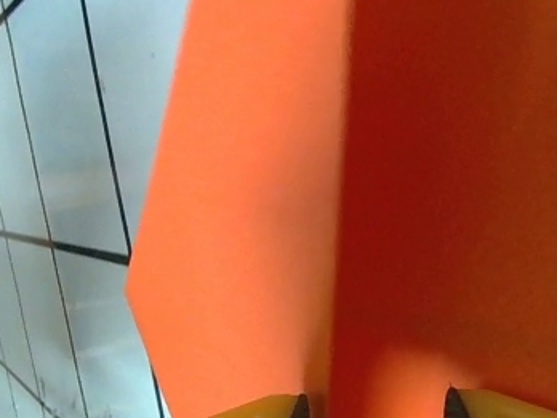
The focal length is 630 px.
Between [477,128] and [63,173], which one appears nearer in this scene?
[477,128]

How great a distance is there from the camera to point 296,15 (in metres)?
0.108

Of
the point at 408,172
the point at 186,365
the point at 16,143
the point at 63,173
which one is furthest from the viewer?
the point at 16,143

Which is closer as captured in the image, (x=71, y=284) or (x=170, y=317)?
(x=170, y=317)

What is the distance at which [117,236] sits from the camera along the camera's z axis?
21.7 cm

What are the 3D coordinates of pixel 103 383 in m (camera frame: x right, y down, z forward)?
(-0.070, 0.071, 0.271)

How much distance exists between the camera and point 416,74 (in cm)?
8.8

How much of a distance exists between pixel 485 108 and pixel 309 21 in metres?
0.039

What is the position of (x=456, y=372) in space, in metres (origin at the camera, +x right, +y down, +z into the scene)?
(0.026, 0.024, 0.092)

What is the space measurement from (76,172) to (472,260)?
0.186 metres

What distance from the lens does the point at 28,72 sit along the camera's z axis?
27.0 centimetres

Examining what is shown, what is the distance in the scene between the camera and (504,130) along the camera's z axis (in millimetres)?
77

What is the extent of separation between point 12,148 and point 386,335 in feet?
0.882

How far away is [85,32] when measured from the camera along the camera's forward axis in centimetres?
20.4

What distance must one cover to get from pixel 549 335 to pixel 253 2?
79mm

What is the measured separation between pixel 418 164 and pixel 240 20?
0.171 feet

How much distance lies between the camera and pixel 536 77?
2.83 inches

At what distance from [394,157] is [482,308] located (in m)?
0.026

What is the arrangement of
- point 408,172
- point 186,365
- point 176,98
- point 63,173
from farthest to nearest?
point 63,173 → point 186,365 → point 176,98 → point 408,172

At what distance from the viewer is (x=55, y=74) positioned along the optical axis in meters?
0.240

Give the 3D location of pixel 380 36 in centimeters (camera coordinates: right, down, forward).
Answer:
(1.5, -2.6, 9.2)

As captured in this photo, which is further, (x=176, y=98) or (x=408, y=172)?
(x=176, y=98)

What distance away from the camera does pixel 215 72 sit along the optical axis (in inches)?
5.35
